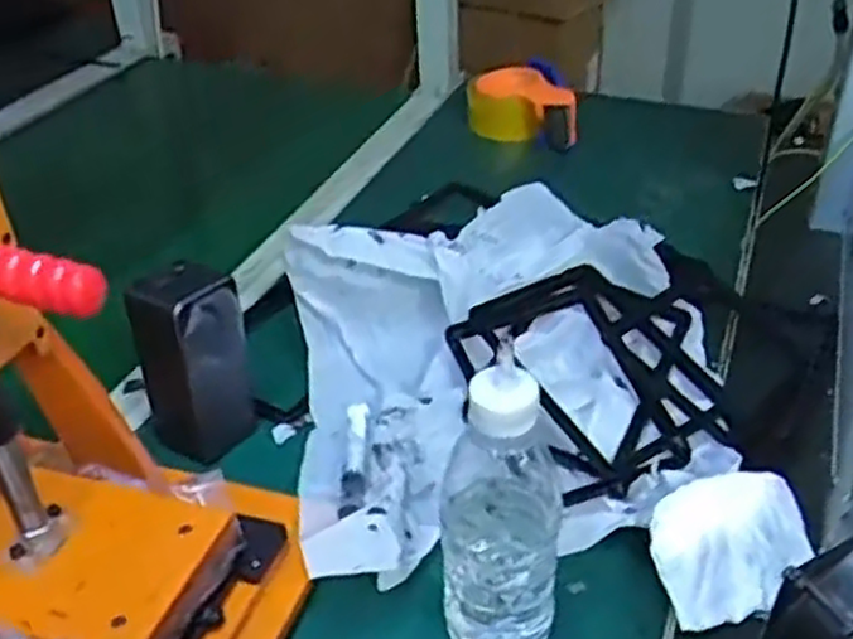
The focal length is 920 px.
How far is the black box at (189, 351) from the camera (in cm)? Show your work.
Edge pixels: (172, 264), (220, 458)
Real span ≈ 13.5 cm
Span in the image = √((220 − 172)² + (458 − 264)²) = 200 px
Distance from the camera = focal length × real span ÷ span in the image = 920 × 13.5 ÷ 200 = 62.1 cm
